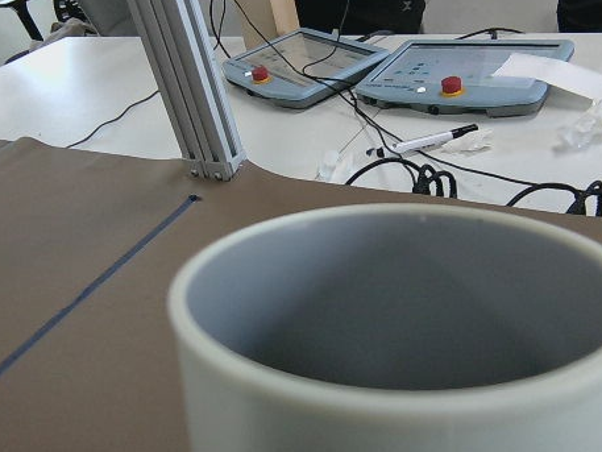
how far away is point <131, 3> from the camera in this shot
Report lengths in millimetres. 554 mm
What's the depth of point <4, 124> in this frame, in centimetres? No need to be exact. 126 cm
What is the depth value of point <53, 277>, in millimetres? 575 mm
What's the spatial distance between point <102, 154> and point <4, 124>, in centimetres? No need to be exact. 61 cm
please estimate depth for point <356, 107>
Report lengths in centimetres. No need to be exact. 96 cm
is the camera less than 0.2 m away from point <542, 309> Yes
